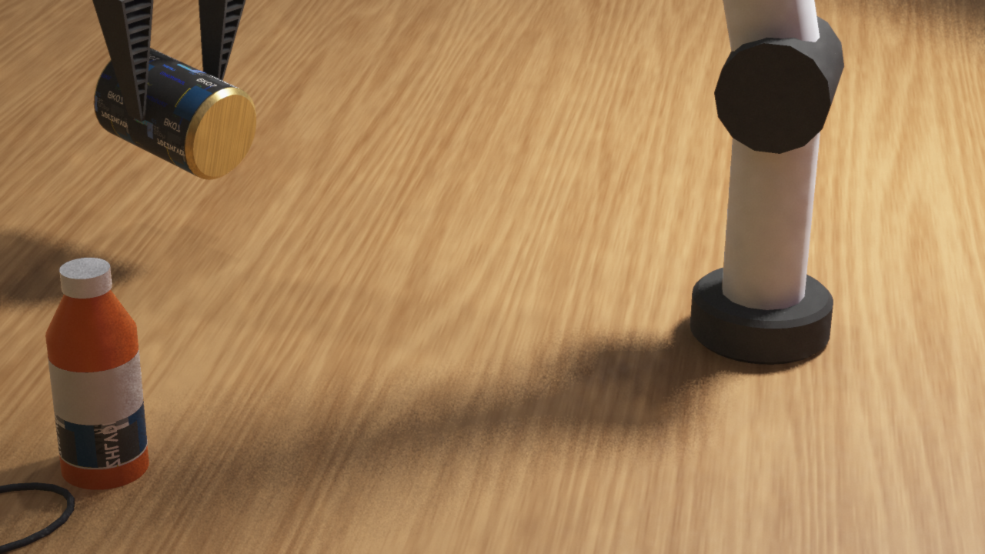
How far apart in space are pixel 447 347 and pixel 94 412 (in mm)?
291

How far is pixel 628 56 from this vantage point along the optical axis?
1865 mm

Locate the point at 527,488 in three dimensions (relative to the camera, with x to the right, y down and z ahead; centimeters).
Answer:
(2.2, 13.3, 110.3)

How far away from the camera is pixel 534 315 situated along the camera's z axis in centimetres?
131.8

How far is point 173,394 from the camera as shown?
1.207 m

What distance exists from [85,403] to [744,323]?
0.461 metres

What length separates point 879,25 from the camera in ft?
6.459

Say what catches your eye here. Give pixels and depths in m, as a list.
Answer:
- bottle (96, 381): 1.065 m

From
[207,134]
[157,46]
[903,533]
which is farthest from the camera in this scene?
[157,46]

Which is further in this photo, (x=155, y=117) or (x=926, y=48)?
(x=926, y=48)

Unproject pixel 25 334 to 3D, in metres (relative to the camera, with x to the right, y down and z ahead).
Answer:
(-0.342, 0.042, 1.285)

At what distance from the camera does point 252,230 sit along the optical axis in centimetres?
145.4

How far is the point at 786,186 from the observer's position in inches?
47.71

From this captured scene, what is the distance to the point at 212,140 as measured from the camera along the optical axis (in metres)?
1.319

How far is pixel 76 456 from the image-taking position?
109.0 cm

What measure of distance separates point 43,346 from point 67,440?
0.197 metres

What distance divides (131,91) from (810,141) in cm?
49.9

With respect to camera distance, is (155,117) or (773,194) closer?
(773,194)
